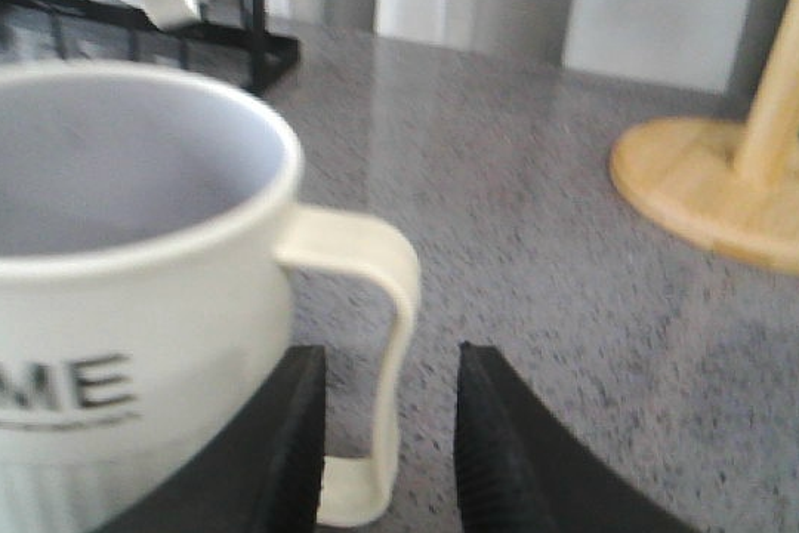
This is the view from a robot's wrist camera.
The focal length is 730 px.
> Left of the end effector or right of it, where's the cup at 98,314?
Left
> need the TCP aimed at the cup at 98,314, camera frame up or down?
Up
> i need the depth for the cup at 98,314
Around 110 mm
